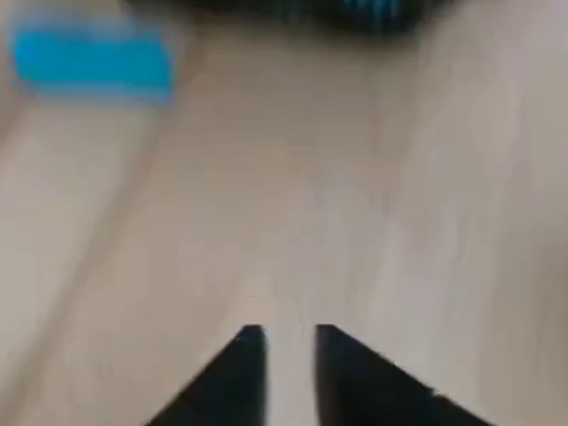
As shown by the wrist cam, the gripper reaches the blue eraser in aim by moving up.
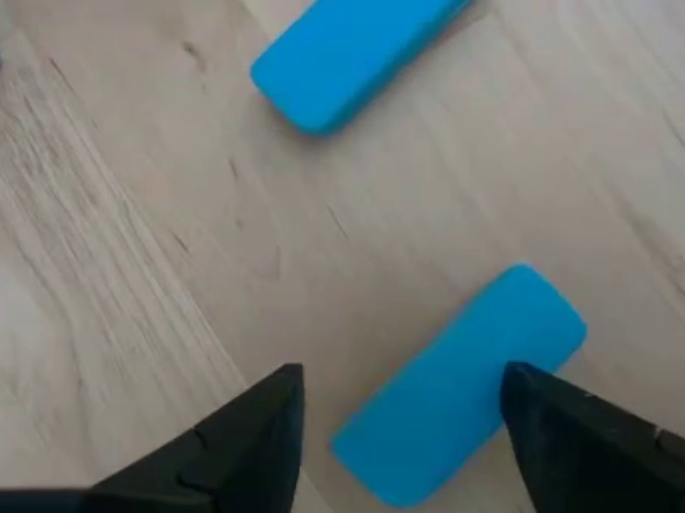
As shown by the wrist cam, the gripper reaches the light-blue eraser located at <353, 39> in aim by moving up.
